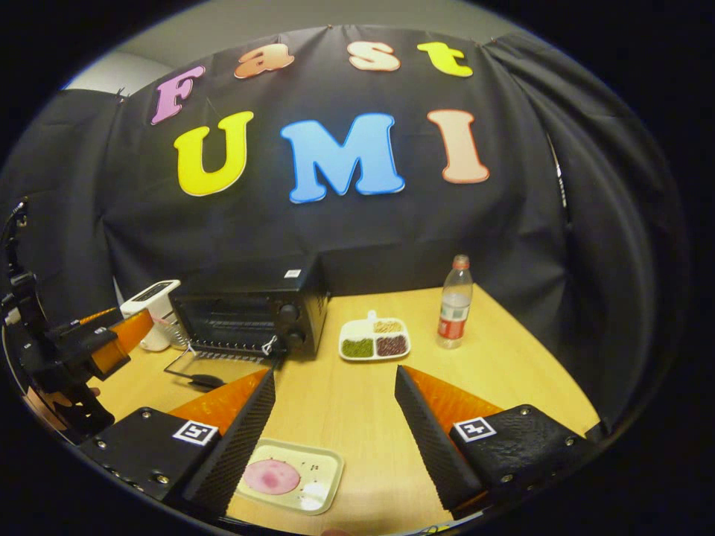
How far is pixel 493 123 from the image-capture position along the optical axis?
0.57 meters

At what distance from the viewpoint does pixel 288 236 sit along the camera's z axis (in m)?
0.68

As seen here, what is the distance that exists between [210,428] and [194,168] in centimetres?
84.8

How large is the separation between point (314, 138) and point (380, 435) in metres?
0.79

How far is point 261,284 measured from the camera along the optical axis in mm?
453

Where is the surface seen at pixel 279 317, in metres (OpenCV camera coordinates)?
(-0.146, 0.107, 0.426)

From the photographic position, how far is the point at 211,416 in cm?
7.2

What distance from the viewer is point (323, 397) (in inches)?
14.18

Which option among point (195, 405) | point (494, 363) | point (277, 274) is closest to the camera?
point (195, 405)

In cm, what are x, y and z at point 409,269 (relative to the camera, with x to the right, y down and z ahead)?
(16.0, 0.6, 72.1)

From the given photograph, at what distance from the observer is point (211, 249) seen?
2.255 feet

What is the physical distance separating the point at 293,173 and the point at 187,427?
69.2 cm

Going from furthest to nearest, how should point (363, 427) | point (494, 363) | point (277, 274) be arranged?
point (277, 274), point (494, 363), point (363, 427)

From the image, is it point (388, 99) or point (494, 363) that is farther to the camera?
point (388, 99)

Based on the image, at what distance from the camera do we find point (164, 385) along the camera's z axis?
0.33m

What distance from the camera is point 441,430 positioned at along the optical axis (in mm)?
72

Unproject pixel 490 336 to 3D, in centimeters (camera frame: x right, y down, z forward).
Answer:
(32.0, 18.0, 48.0)

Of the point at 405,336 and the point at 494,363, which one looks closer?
the point at 494,363

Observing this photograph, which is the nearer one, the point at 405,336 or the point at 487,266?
the point at 405,336

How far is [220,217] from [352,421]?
723mm

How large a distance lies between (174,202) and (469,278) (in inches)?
36.23

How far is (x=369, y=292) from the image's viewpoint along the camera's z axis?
2.449ft

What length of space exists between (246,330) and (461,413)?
528 mm
